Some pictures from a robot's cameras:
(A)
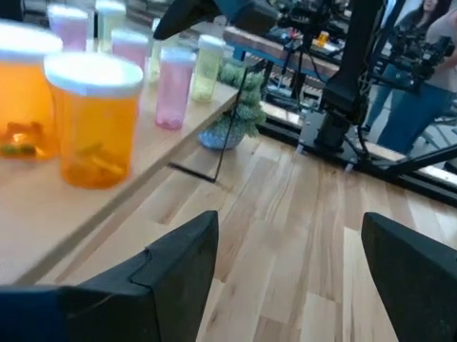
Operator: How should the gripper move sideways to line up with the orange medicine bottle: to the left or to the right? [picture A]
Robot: left
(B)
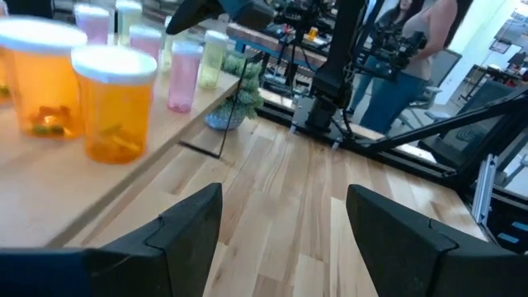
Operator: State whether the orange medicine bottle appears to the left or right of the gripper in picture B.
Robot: left
